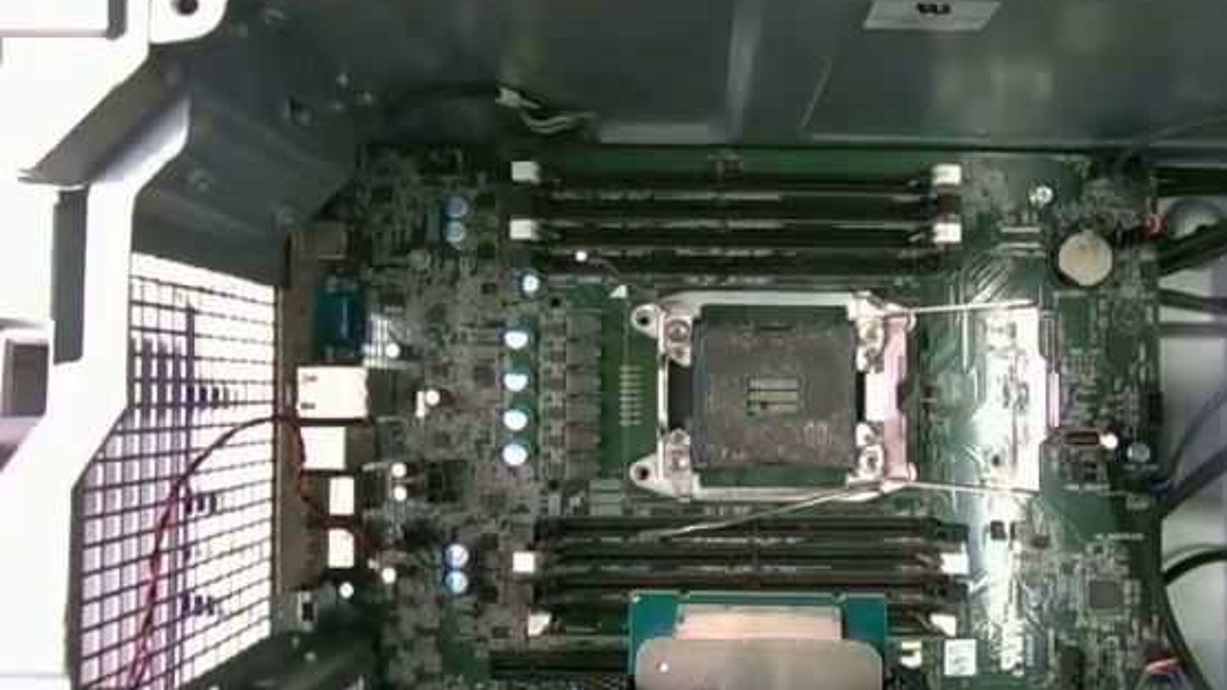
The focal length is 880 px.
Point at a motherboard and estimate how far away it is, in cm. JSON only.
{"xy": [679, 368], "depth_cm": 31.7}
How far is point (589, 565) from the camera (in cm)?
31.3
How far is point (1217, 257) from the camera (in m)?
0.333
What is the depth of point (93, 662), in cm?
17.8
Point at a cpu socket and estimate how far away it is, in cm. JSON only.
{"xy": [779, 379], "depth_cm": 31.7}
